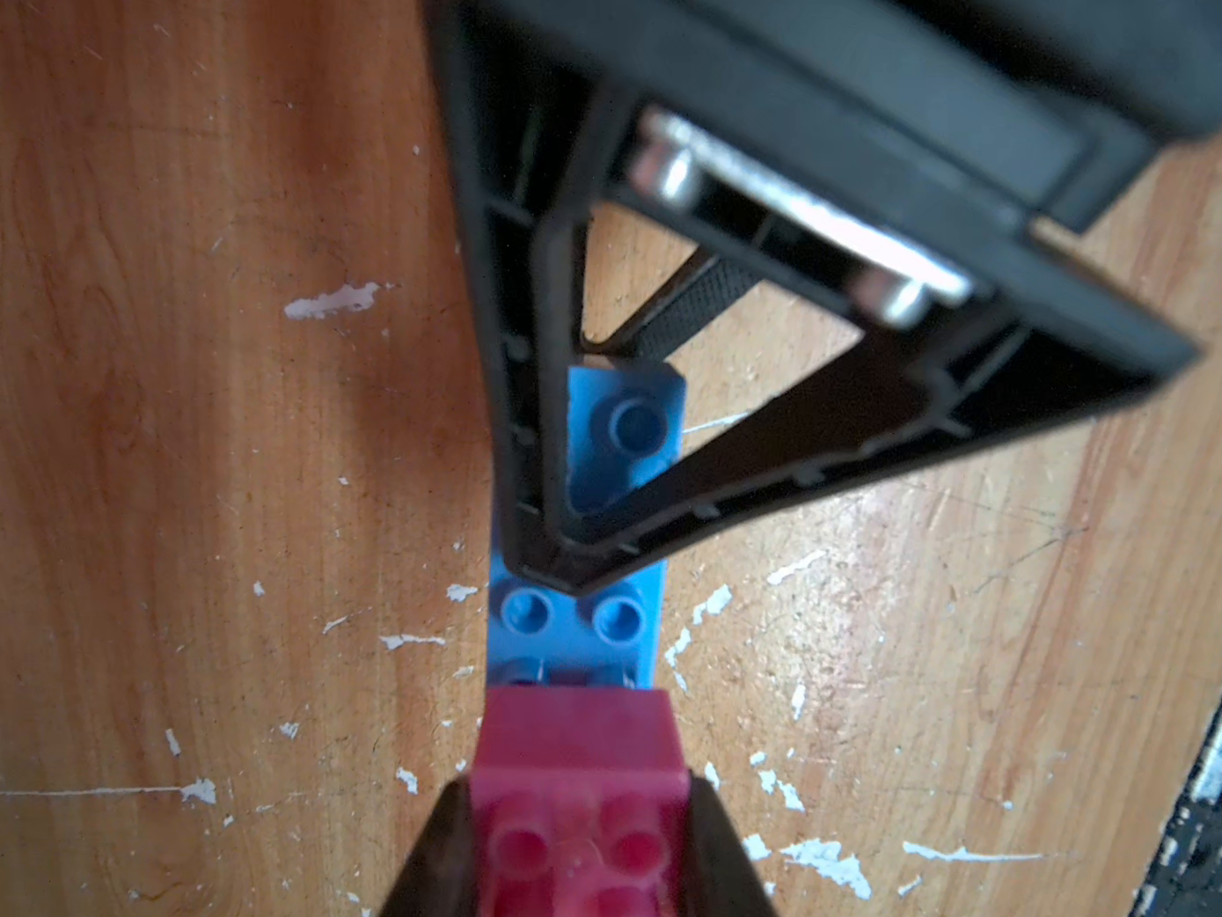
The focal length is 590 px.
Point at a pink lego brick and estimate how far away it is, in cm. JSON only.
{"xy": [580, 774], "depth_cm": 8.3}
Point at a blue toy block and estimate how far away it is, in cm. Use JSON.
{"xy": [562, 639], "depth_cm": 10.3}
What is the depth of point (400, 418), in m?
0.18
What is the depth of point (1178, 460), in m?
0.18
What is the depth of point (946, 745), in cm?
20.4
